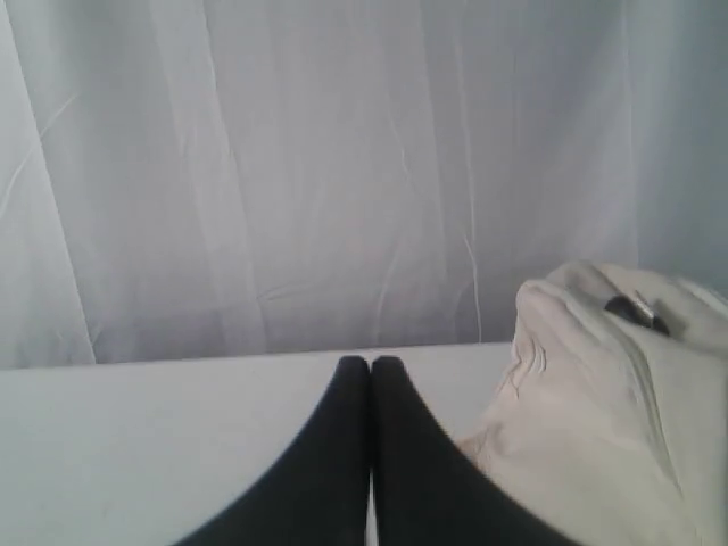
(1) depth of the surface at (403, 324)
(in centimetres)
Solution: 82.0 cm.
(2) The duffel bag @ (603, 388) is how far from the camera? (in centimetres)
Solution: 29.4 cm.
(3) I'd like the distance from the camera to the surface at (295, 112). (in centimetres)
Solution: 72.5 cm.
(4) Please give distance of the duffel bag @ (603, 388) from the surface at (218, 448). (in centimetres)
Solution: 39.5 cm.
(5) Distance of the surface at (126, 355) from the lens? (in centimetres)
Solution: 86.8 cm.
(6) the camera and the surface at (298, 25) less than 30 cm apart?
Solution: No.
